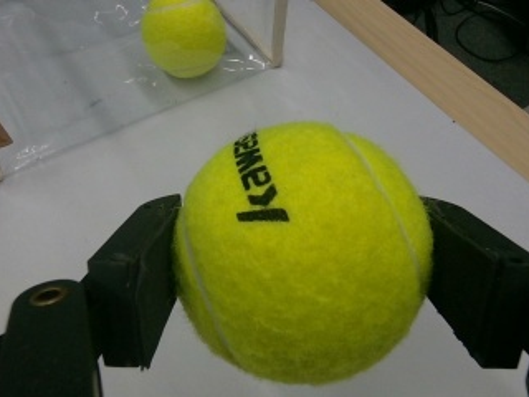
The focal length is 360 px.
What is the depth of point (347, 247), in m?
0.069
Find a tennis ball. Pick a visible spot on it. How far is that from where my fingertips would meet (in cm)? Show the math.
Where the fingertips would meet: at (295, 218), depth ≈ 11.2 cm
Tennis ball: at (303, 243), depth ≈ 6.9 cm
Forward = object depth - fingertip depth = 6.9 - 11.2 = -4.3 cm
Right of the fingertips ≈ -0.2 cm
Down from the fingertips ≈ 0.2 cm
Distance = √(forward² + right² + down²) = √((-4.3)² + (-0.2)² + 0.2²) = 4.3 cm
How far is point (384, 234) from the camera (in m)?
0.072
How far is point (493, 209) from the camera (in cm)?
26.8
